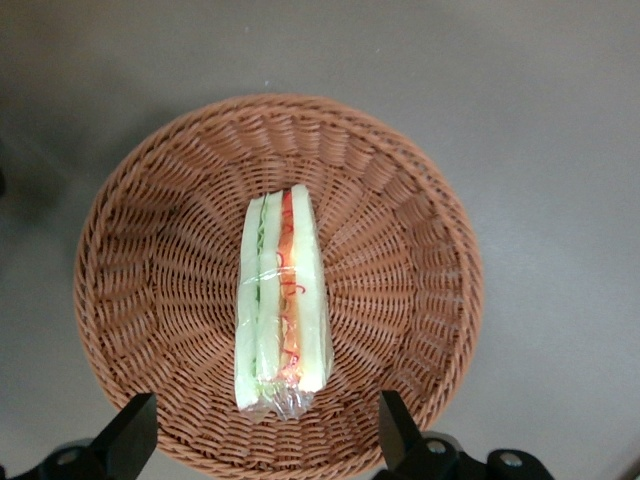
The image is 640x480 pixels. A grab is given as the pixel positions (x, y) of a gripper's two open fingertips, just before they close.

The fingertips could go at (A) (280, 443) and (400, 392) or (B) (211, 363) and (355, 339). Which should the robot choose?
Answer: B

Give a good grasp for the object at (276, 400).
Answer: [[209, 339], [351, 319]]

